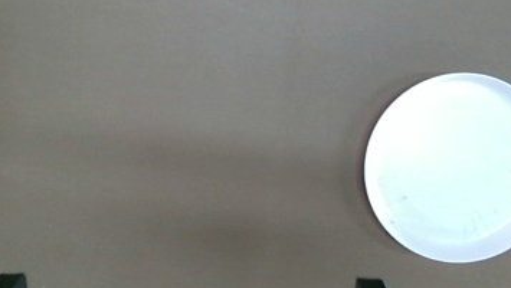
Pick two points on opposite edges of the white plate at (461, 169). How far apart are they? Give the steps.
Physical size ≈ 18.5 cm
Edges: (461, 74), (461, 261)
Size in pixels = 261 - 74 = 187 px
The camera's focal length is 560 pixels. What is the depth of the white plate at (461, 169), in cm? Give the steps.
Depth = focal length * physical size / size in pixels = 560 * 18.5 / 187 = 55.4 cm
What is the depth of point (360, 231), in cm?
55.7
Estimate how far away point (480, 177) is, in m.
0.55
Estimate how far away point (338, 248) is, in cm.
55.9
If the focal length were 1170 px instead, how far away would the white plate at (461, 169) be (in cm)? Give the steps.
Depth = focal length * physical size / size in pixels = 1170 * 18.5 / 187 = 115.7 cm
